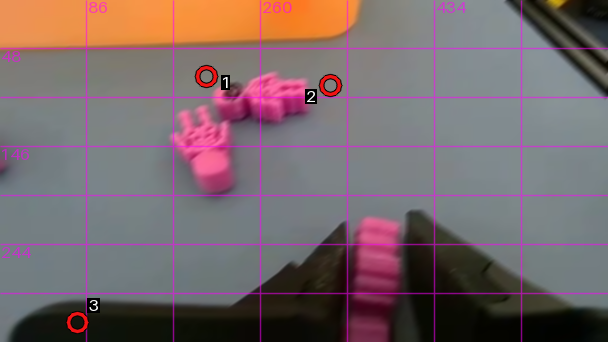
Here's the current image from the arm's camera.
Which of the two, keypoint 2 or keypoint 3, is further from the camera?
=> keypoint 2
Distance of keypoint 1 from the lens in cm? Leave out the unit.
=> 15.9
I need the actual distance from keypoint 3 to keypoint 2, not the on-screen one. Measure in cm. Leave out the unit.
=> 12.9
